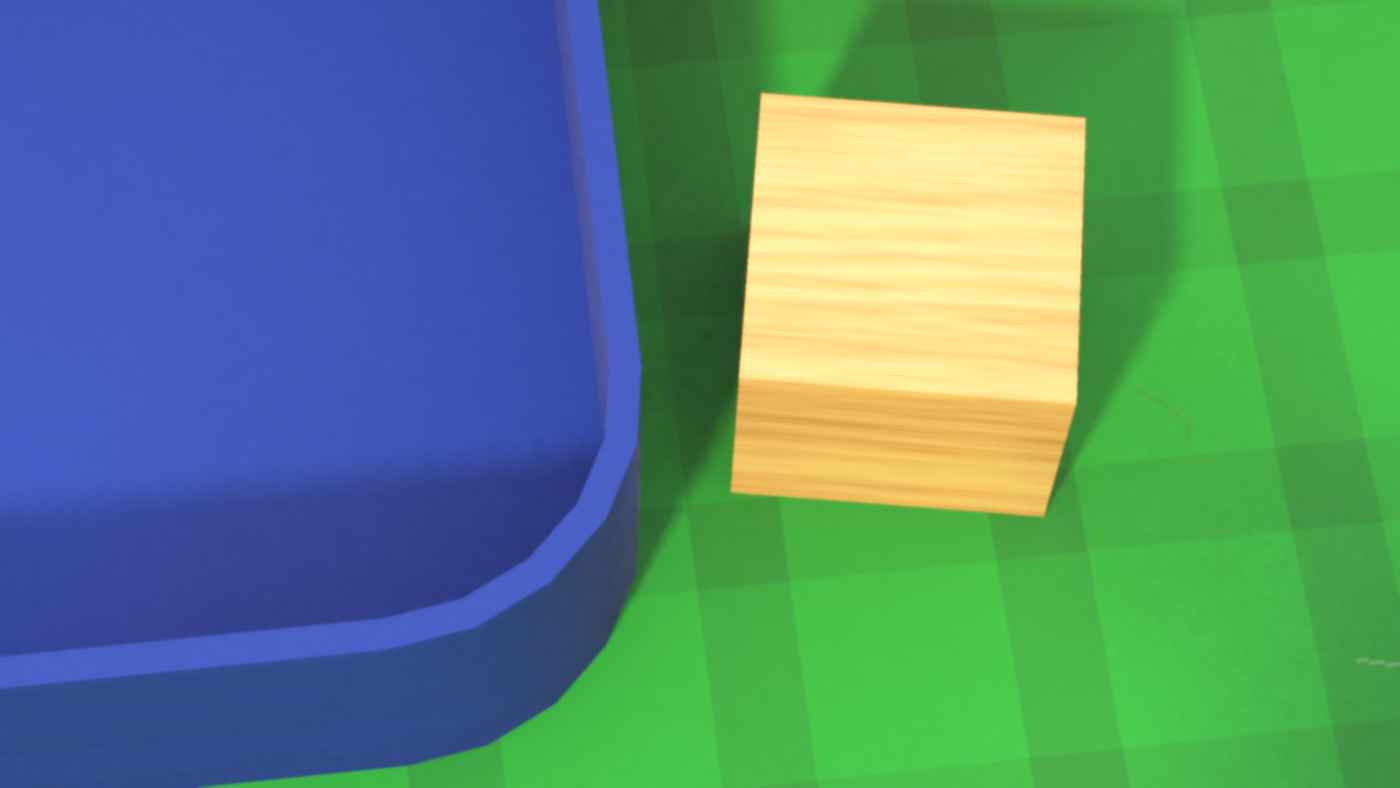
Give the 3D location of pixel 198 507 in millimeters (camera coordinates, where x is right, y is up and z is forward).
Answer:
(-74, -17, 508)

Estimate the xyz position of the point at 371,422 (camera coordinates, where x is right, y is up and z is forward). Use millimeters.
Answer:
(-49, -4, 514)

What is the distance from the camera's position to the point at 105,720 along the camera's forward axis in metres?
0.46

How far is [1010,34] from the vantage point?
1.800 ft

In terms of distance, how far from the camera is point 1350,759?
498mm

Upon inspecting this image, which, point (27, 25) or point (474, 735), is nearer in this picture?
point (474, 735)

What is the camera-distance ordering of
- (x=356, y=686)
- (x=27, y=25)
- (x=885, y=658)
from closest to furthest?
(x=356, y=686) → (x=885, y=658) → (x=27, y=25)

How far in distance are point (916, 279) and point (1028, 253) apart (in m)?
0.02

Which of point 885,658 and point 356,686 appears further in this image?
point 885,658

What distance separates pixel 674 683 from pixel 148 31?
13.6cm

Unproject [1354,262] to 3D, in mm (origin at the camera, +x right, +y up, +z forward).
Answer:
(102, 20, 533)

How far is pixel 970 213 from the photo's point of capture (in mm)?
489

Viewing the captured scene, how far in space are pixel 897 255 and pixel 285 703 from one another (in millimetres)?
107

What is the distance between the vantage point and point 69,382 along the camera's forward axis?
516mm

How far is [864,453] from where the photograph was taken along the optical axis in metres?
0.50

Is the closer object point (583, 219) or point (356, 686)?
point (356, 686)

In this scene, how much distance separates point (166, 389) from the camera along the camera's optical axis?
0.52 metres

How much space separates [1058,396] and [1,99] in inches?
6.94

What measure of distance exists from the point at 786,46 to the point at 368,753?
0.14 metres

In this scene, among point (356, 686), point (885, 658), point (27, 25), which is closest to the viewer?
point (356, 686)

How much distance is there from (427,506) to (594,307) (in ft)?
0.13

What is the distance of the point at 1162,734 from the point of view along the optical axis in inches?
19.66

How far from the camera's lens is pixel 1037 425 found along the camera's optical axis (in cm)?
48.4
